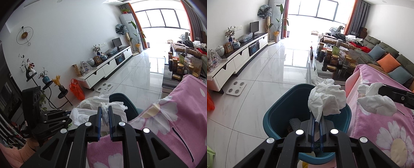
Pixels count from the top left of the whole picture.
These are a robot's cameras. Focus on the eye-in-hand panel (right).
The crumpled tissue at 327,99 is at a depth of 11 cm.
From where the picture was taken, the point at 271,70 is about 150 cm away.
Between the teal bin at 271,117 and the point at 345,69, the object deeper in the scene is the point at 345,69.
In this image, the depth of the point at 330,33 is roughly 296 cm.
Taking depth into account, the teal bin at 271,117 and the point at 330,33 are 342 cm apart.
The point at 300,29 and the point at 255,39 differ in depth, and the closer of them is the point at 255,39.
